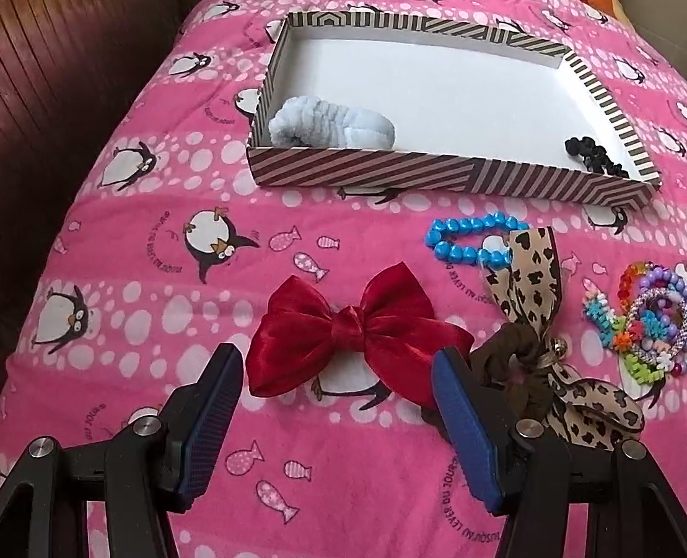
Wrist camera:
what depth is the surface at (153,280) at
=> 22 cm
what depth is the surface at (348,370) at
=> 20 cm
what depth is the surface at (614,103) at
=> 28 cm
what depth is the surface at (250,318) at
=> 21 cm
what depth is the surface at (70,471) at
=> 6 cm
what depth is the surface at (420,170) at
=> 24 cm
